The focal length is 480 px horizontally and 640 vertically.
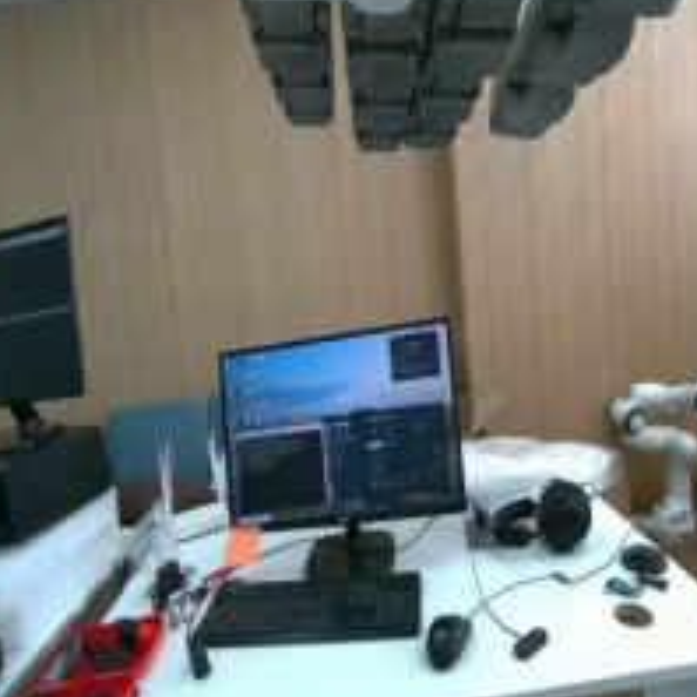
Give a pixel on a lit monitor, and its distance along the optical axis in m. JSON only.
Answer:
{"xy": [279, 396], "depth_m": 1.125}

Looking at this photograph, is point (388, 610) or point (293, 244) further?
point (293, 244)

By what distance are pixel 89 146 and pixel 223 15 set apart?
97.0 cm

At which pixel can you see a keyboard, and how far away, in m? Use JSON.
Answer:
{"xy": [315, 610], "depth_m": 0.948}

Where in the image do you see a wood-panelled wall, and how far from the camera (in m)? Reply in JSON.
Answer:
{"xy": [149, 177], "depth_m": 2.814}

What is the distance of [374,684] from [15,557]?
80.8 cm

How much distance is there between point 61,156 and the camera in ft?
9.26

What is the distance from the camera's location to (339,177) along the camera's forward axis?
9.080 feet

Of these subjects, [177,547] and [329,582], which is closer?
[329,582]

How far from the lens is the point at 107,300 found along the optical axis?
288.8 centimetres

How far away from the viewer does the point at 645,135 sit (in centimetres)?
254.4

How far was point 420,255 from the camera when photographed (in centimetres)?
278.5

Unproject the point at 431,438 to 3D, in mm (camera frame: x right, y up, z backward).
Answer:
(182, -149, -1063)

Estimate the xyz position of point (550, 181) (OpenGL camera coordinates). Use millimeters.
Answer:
(1070, 667, -2519)

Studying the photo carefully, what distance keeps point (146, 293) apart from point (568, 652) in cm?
268.7

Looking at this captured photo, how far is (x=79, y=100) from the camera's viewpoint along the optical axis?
2793 millimetres

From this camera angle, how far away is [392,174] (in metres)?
2.75

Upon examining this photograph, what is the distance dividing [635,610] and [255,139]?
2.53 metres

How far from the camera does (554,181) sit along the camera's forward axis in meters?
2.52

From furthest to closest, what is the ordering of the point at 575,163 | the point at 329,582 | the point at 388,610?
the point at 575,163
the point at 329,582
the point at 388,610
